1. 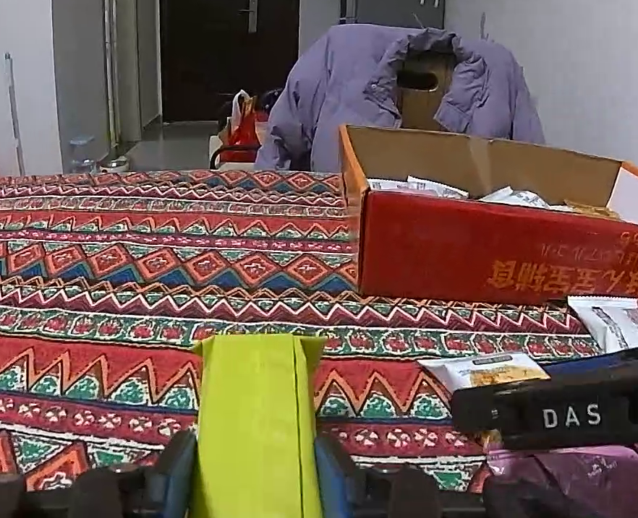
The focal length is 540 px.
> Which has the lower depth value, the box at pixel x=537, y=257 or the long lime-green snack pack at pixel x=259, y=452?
the long lime-green snack pack
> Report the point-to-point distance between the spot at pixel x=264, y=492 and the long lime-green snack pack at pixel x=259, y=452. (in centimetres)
approximately 1.5 cm
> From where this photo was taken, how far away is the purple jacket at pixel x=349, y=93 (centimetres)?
approximately 113.5 cm
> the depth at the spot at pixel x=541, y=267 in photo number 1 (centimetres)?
approximately 33.9 cm
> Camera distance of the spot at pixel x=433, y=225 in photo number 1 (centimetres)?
approximately 32.6 cm
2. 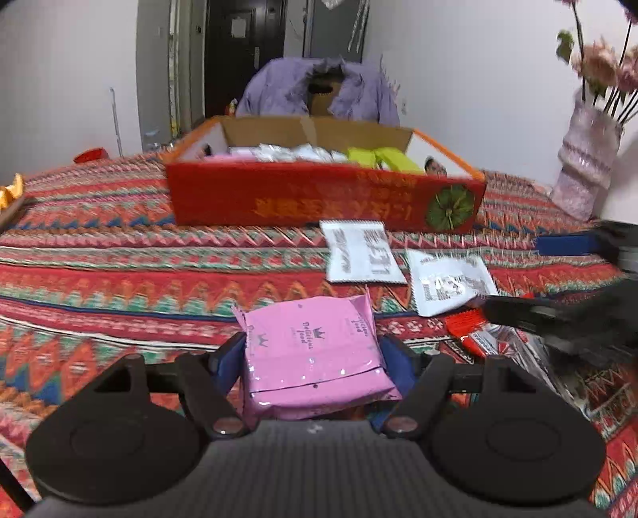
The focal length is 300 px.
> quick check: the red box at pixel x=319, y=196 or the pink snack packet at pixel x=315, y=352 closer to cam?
the pink snack packet
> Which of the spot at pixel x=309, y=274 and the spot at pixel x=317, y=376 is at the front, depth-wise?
the spot at pixel x=317, y=376
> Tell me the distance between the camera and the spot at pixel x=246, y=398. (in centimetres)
approximately 11.6 cm
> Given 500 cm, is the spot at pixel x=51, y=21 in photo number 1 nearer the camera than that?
yes
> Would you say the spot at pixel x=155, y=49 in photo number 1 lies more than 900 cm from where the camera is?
no
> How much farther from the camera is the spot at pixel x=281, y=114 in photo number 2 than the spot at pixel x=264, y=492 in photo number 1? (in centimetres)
84.5 cm
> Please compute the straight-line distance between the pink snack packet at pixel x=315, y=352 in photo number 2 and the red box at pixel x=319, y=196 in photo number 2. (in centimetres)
approximately 17.4 cm
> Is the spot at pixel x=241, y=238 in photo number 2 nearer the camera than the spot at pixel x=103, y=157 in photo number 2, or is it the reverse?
the spot at pixel x=241, y=238 in photo number 2
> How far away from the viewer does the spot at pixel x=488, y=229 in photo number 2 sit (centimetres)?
approximately 32.9 cm
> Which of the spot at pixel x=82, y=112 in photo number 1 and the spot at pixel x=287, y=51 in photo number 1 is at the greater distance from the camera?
the spot at pixel x=287, y=51 in photo number 1
